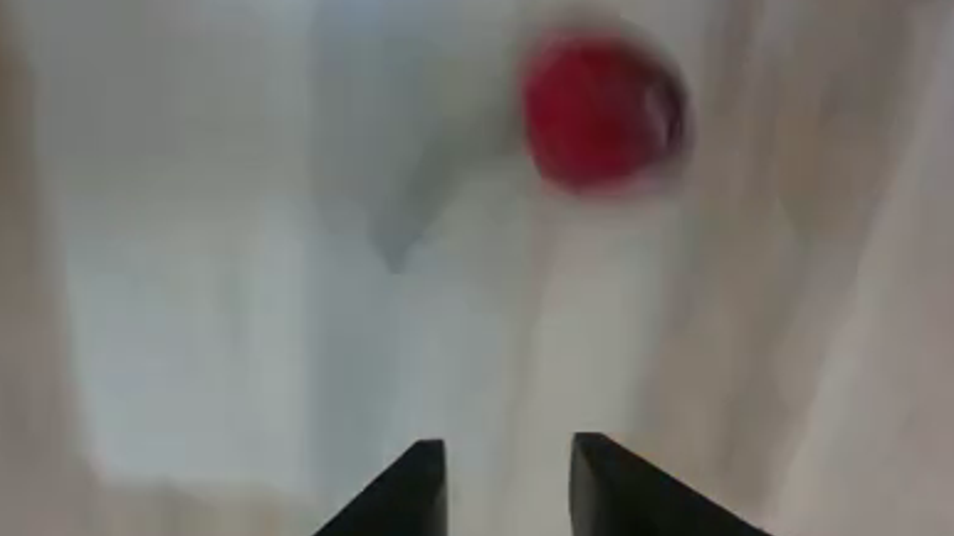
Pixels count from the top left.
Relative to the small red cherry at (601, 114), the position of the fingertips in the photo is lower.
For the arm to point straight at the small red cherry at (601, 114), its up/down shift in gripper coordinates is 45 millimeters up.
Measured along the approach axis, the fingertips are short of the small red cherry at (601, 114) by 28 millimeters.
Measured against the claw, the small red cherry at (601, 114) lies right.
